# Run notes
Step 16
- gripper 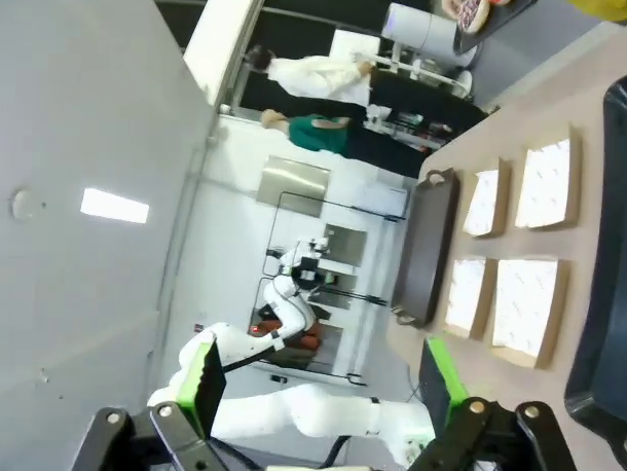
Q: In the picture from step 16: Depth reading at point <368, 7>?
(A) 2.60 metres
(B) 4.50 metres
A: (B)
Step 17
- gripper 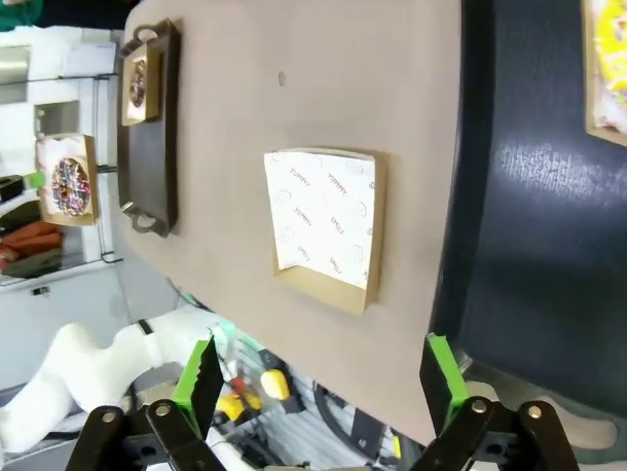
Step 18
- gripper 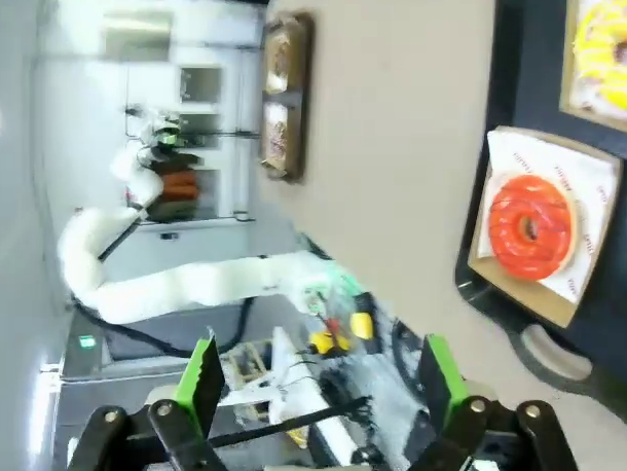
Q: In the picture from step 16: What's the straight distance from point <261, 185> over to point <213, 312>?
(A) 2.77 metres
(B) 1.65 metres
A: (B)
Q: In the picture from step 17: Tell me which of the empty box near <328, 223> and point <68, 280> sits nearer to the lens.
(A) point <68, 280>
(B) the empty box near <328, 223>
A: (B)
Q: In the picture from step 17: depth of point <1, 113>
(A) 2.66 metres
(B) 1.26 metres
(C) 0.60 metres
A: (A)
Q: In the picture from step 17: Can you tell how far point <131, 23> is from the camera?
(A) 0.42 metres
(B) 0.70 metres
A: (B)
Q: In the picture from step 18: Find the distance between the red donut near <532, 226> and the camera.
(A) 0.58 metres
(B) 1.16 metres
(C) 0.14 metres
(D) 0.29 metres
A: (D)
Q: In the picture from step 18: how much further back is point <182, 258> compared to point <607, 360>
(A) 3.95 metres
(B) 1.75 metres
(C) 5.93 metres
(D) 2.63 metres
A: (A)
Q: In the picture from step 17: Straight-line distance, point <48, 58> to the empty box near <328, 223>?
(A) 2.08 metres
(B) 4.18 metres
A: (B)
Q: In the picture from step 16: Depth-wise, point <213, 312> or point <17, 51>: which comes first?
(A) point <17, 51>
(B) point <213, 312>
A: (A)
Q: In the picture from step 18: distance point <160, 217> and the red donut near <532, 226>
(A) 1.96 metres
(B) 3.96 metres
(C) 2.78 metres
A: (B)
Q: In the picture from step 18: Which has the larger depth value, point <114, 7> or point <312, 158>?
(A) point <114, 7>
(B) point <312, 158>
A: (A)
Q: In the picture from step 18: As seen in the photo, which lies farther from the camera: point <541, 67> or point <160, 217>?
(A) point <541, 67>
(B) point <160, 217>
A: (B)
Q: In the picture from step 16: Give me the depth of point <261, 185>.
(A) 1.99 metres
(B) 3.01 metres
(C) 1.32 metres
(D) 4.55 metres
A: (D)
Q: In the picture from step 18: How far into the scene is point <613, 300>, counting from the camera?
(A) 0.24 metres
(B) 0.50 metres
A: (A)
